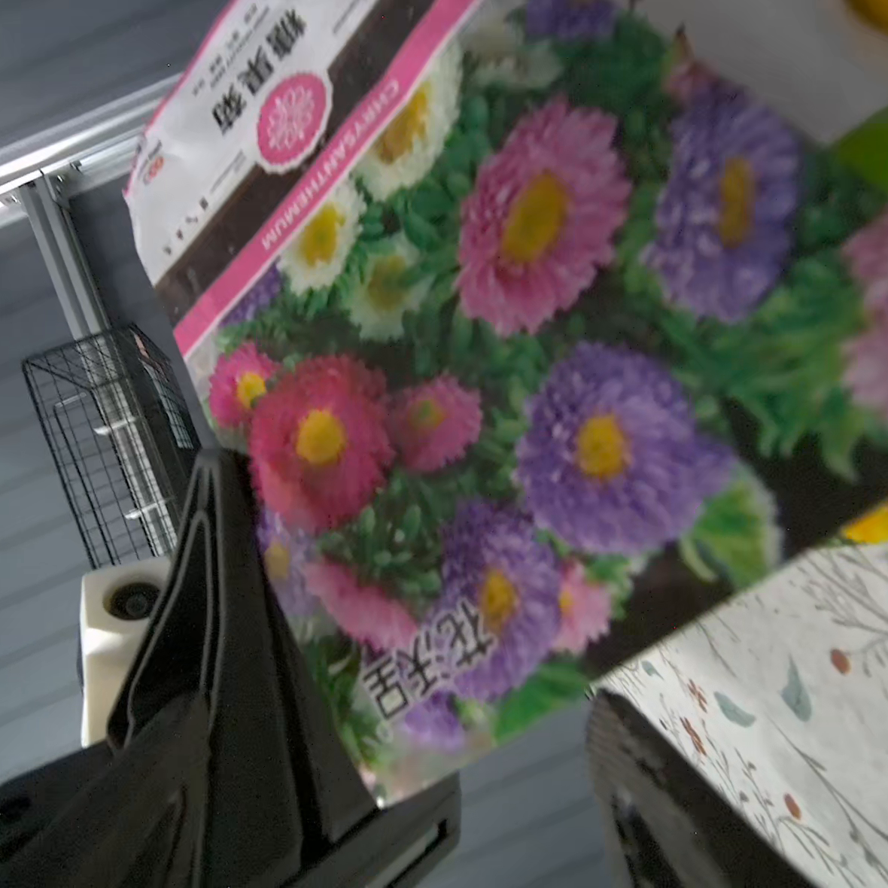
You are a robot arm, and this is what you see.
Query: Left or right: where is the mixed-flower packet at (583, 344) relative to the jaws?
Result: right
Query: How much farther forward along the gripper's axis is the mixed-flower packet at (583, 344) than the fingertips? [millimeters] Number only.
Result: 9
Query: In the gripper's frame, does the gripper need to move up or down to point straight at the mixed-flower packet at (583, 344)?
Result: up
